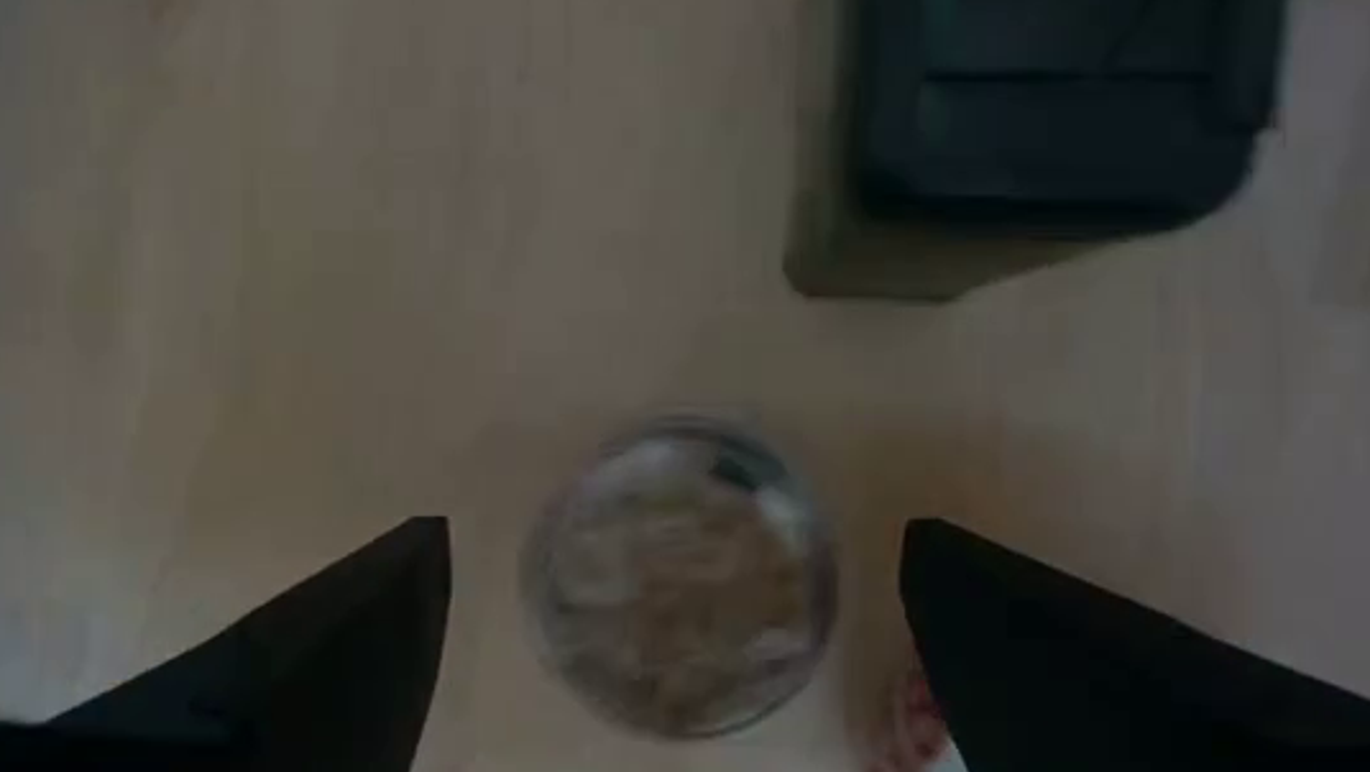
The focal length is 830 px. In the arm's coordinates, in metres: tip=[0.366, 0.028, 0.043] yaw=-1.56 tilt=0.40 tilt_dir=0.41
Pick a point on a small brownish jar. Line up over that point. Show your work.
Small brownish jar: pixel (681, 579)
Going straight down, the gripper lands at: (699, 523)
Error right in the picture: about -0.003 m
Error up in the picture: about -0.010 m
Picture right, in the arm's axes = (cos(yaw), sin(yaw)) = (cos(-1.56), sin(-1.56)) = (0.011, -1.000)
Picture up, in the arm's axes = (-sin(yaw), cos(yaw)) = (1.000, 0.011)
Move = error right * picture right + error up * picture up = -0.003 * (0.011, -1.000) + (-0.010) * (1.000, 0.011) = (-0.010, 0.003) m
Goal = tip + move = (0.366, 0.028) + (-0.010, 0.003) = (0.356, 0.031) m
Distance to move = sqrt((-0.010)^2 + 0.003^2) = 0.010 m
Lined up before moving (within 0.02 m)? 0.010 < 0.02, so yes
